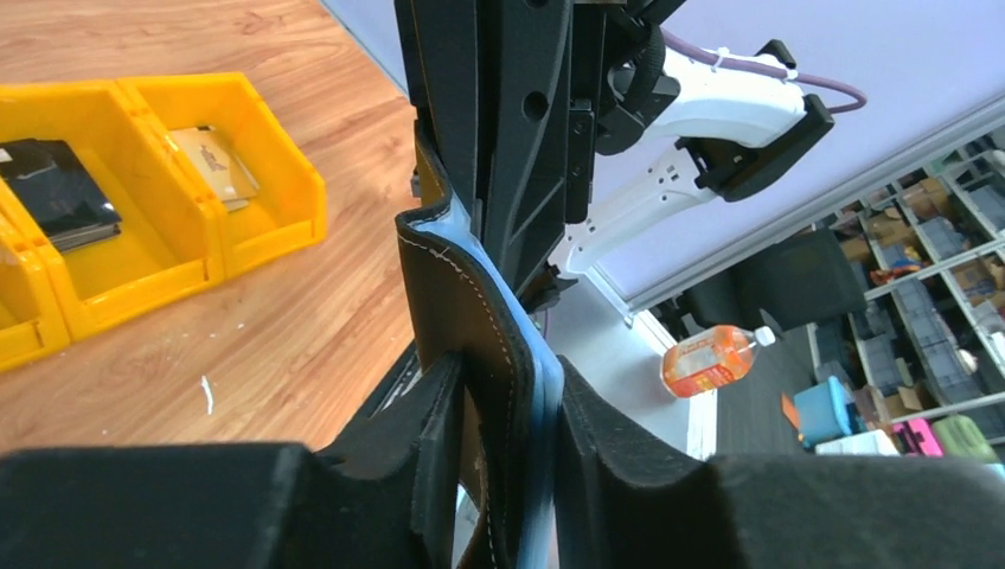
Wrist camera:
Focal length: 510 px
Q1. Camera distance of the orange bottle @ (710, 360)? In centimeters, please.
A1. roughly 89.5 centimeters

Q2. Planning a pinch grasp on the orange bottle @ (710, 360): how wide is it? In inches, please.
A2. roughly 4.0 inches

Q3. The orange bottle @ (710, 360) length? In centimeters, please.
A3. roughly 20.4 centimeters

